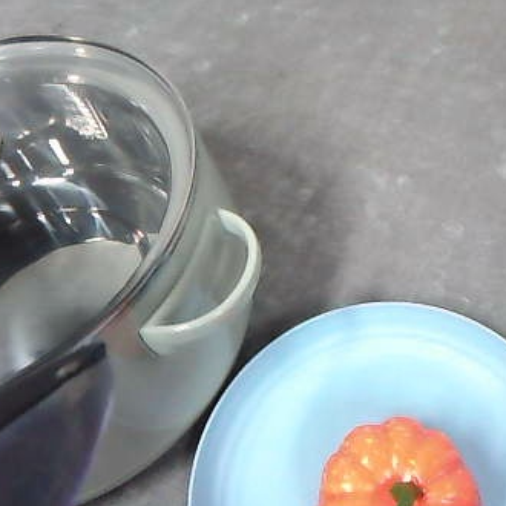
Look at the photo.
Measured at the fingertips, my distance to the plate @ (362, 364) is 27.7 cm.
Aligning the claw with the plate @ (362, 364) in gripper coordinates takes 0.5 cm right and 14.9 cm down.
